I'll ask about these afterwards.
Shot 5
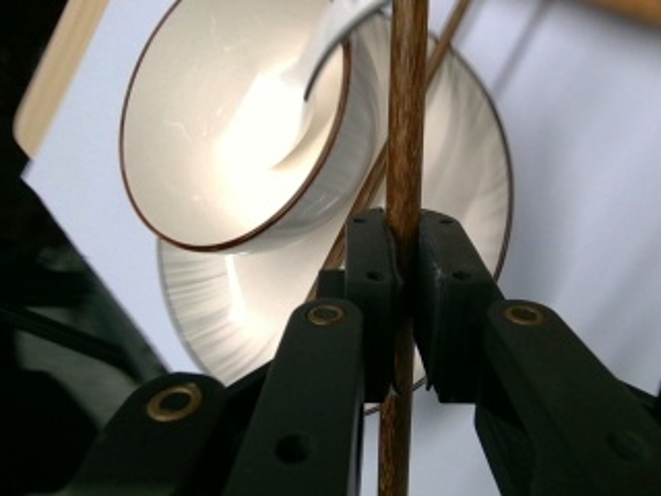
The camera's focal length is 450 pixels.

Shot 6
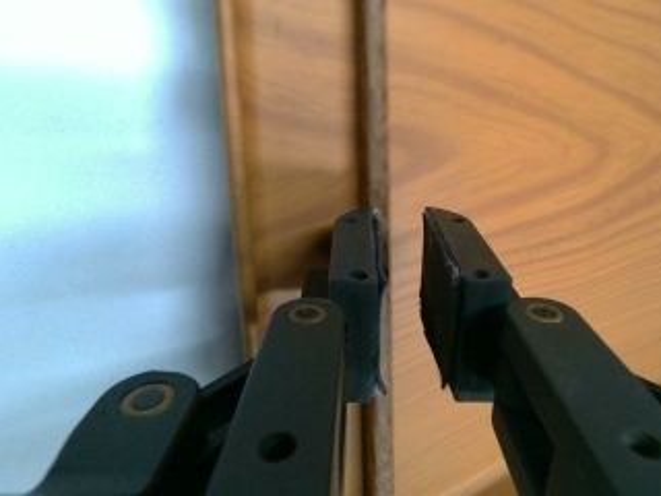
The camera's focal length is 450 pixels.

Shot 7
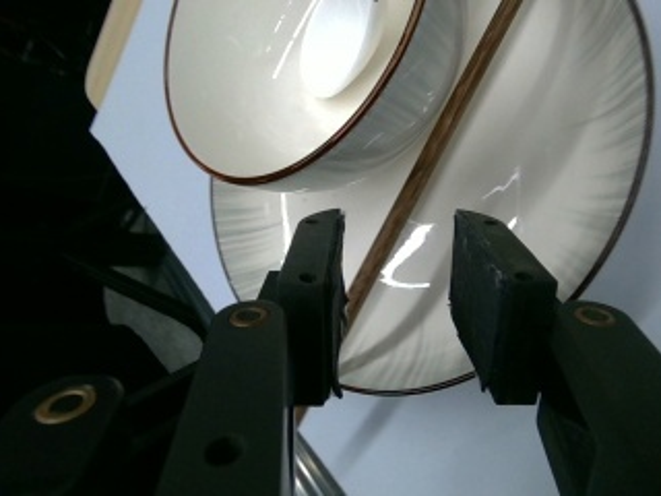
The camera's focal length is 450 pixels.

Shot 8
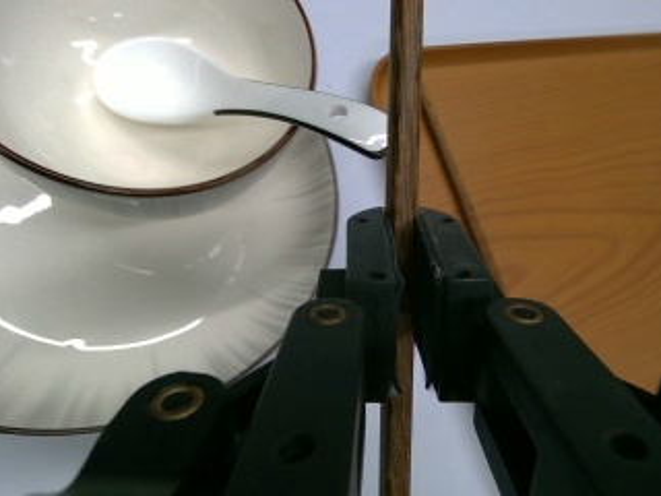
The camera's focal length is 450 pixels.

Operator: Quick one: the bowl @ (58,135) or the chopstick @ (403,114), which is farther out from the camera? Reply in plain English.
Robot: The bowl lies farther out.
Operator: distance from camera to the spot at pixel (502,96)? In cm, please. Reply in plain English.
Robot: 27.7 cm.
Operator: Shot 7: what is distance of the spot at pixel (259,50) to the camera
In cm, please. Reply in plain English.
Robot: 18.6 cm, roughly.
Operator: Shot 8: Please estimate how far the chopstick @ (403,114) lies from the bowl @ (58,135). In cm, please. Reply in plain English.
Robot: roughly 14.9 cm
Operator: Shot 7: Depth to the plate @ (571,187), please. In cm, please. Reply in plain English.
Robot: Roughly 13.6 cm.
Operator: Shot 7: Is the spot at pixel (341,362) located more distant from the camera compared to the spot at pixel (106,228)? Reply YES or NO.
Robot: NO.
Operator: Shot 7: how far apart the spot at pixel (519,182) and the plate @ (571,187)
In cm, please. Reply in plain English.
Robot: Approximately 1.8 cm.
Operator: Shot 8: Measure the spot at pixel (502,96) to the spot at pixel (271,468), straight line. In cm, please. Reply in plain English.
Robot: Just about 28.4 cm.
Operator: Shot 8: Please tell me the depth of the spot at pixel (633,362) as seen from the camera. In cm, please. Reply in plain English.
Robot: That's 24.8 cm.
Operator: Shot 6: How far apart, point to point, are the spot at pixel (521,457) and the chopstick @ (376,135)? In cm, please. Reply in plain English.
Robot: Just about 7.6 cm.
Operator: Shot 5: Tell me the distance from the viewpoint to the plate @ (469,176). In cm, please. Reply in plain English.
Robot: Roughly 17.7 cm from the viewpoint.
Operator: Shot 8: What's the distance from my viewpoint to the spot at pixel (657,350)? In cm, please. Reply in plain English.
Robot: It's 25.6 cm away.
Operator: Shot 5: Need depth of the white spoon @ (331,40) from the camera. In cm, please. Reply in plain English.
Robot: Roughly 14.1 cm.
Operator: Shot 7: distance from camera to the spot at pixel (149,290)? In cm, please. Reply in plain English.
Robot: Close to 128.6 cm.
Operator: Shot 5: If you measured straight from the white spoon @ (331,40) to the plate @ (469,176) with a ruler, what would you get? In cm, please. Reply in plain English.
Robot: About 7.6 cm apart.
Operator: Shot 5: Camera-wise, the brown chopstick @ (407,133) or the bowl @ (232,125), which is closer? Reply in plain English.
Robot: It's the brown chopstick.
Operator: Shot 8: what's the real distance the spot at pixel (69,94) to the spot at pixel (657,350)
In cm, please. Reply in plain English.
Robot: About 33.3 cm.
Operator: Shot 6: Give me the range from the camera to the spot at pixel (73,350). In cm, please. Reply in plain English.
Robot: About 9.2 cm.
